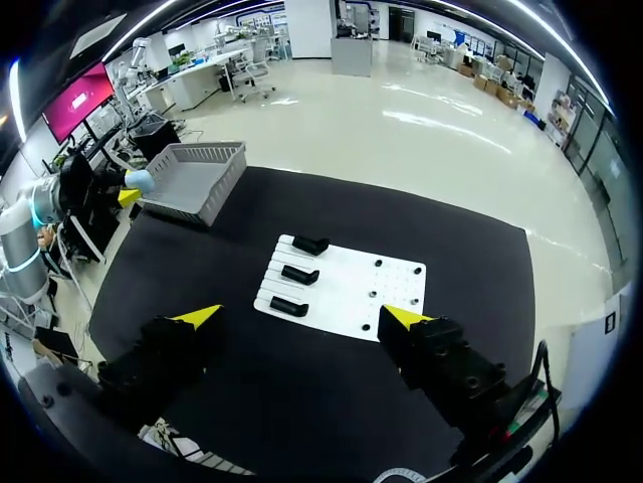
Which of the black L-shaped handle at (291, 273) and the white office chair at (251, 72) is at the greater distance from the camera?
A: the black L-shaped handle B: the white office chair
B
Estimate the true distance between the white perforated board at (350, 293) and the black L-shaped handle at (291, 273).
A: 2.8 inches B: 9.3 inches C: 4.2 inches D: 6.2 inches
C
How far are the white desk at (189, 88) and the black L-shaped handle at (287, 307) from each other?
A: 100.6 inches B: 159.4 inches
B
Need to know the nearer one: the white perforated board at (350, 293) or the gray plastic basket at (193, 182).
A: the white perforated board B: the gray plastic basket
A
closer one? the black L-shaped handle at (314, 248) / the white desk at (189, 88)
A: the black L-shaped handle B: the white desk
A
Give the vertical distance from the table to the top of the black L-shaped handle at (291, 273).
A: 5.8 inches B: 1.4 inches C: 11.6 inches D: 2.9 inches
B
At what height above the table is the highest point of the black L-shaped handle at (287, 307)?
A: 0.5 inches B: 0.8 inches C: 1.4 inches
C
